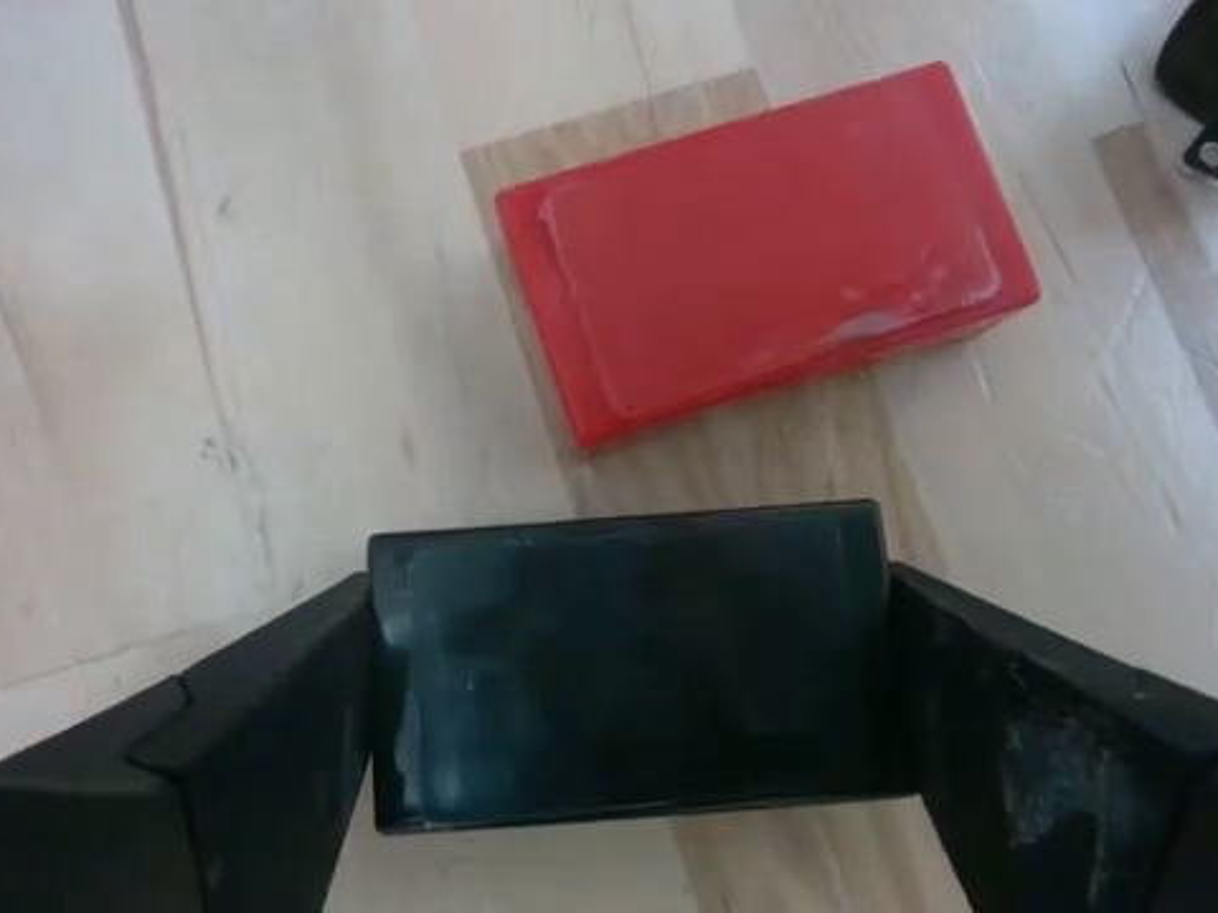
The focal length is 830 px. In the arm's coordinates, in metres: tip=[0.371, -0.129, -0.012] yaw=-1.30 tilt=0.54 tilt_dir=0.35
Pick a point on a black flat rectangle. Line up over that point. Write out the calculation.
Black flat rectangle: at (620, 663)
Spot straight below the gripper: (637, 608)
Offset right in the image ~ -0.003 m
Offset up in the image ~ -0.006 m
Image right, in the arm's axes = (cos(yaw), sin(yaw)) = (cos(-1.30), sin(-1.30)) = (0.267, -0.964)
Image up, in the arm's axes = (-sin(yaw), cos(yaw)) = (0.964, 0.267)
Move = offset right * image right + offset up * image up = -0.003 * (0.267, -0.964) + (-0.006) * (0.964, 0.267) = (-0.007, 0.001) m
Target = tip + move = (0.371, -0.129) + (-0.007, 0.001) = (0.364, -0.128) m
Distance to move = sqrt((-0.007)**2 + 0.001**2) = 0.007 m
Lined up already (within 0.02 m)? 0.007 < 0.02, so yes
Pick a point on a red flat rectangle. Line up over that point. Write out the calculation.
Red flat rectangle: at (772, 252)
Spot straight below the gripper: (637, 608)
Offset right in the image ~ 0.017 m
Offset up in the image ~ 0.042 m
Image right, in the arm's axes = (cos(yaw), sin(yaw)) = (cos(-1.30), sin(-1.30)) = (0.267, -0.964)
Image up, in the arm's axes = (-sin(yaw), cos(yaw)) = (0.964, 0.267)
Move = offset right * image right + offset up * image up = 0.017 * (0.267, -0.964) + 0.042 * (0.964, 0.267) = (0.045, -0.005) m
Target = tip + move = (0.371, -0.129) + (0.045, -0.005) = (0.416, -0.134) m
Distance to move = sqrt(0.045**2 + (-0.005)**2) = 0.045 m
Lined up already (within 0.02 m)? 0.045 >= 0.02, so no
